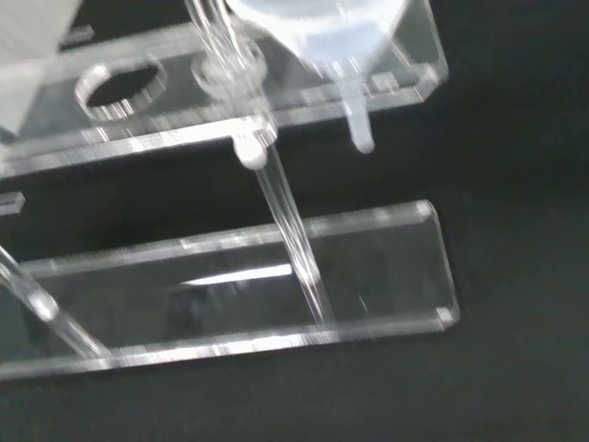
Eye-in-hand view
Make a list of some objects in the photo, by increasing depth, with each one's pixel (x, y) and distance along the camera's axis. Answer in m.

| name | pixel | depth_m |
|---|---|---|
| translucent plastic funnel | [341, 40] | 0.223 |
| clear glass tube | [271, 179] | 0.330 |
| clear acrylic rack | [291, 282] | 0.415 |
| clear glass tube | [20, 284] | 0.415 |

